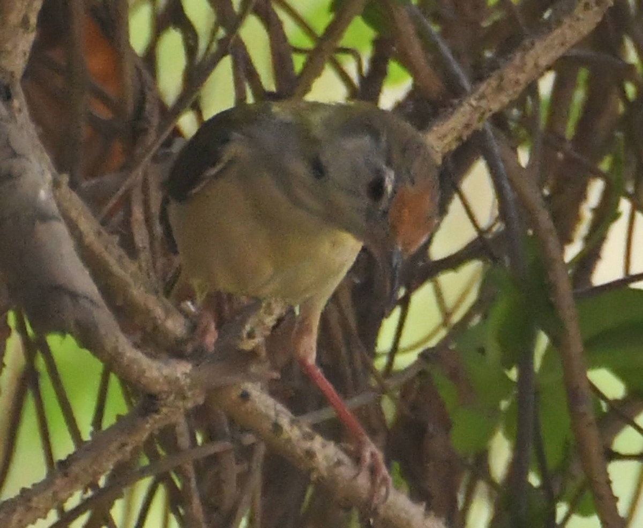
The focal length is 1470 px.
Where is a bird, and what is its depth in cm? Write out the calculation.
Location: (303, 212)
Edge pixels: (267, 103), (386, 495)
Size in the image = sqrt((386 - 267)^2 + (495 - 103)^2) = 410 px
Real size: about 8.4 cm
Depth = focal length * real size / size in the image = 1470 * 8.4 / 410 = 30.1 cm
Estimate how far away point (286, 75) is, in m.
0.324
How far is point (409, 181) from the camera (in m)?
0.285
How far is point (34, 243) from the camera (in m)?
0.189
